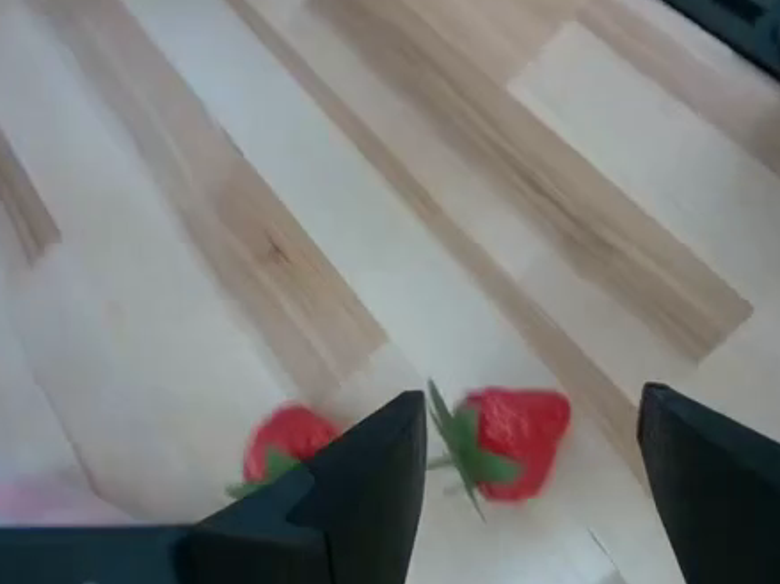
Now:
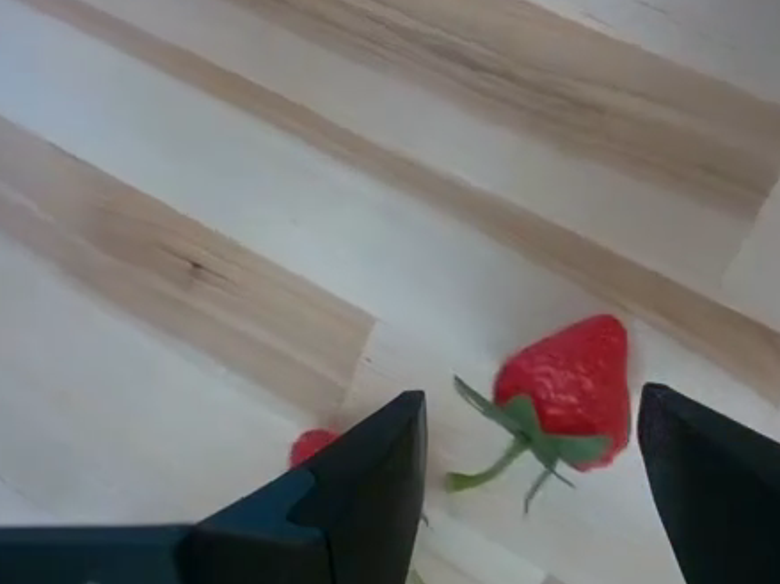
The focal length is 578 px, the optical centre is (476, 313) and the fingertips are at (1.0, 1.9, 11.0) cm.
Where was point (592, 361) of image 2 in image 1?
[534, 417]
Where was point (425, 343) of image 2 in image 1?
[417, 370]
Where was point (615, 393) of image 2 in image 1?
[544, 446]
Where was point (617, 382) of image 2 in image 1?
[549, 440]
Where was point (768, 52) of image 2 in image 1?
[741, 255]
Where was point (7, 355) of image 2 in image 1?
[97, 260]
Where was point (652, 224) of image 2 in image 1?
[620, 342]
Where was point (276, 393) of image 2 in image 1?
[284, 366]
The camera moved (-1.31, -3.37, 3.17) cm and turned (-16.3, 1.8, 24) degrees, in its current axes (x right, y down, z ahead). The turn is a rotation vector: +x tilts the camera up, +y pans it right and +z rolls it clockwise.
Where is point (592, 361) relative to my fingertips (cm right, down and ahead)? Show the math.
Same point in image 1: (534, 417)
Lens distortion: small
With the camera's turn undone = (534, 417) rotated by (16.3, -1.8, -24) degrees = (519, 227)
Shift in y = 227 - 361 = -134 px
Pixels from centre = 227 - 313 = -86 px
Depth = (focal length * move down - pixels from centre * move ahead) / shift = (578 * (-3.37) - (-86) * 3.17) / (-134) = (-1947.86 - (-272.62)) / (-134) = -1675.24 / (-134) = 12.5 cm
Right of the camera = (x - centre x) * depth / focal length = (592 - 476) * 12.5 / 578 = 2.5 cm
Down from the camera = (y - centre y) * depth / focal length = (361 - 313) * 12.5 / 578 = 1.0 cm
Offset = (right, down, depth) - fingertips = (2.5, 1.0, 12.5) - (1.0, 1.9, 11.0) = (1.5, -0.9, 1.5) cm
Between the fingers? no
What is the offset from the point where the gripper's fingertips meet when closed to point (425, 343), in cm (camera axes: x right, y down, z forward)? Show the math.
Same point in image 1: (417, 370)
Lens distortion: small
With the camera's turn undone = (417, 370) rotated by (16.3, -1.8, -24) degrees = (393, 232)
Shift in y = 232 - 343 = -111 px
Pixels from centre = 232 - 313 = -81 px
Depth = (focal length * move down - pixels from centre * move ahead) / shift = (578 * (-3.37) - (-81) * 3.17) / (-111) = (-1947.86 - (-256.77)) / (-111) = -1691.09 / (-111) = 15.2 cm
Right of the camera = (x - centre x) * depth / focal length = (425 - 476) * 15.2 / 578 = -1.3 cm
Down from the camera = (y - centre y) * depth / focal length = (343 - 313) * 15.2 / 578 = 0.8 cm
Offset = (right, down, depth) - fingertips = (-1.3, 0.8, 15.2) - (1.0, 1.9, 11.0) = (-2.3, -1.1, 4.2) cm
Between the fingers? no
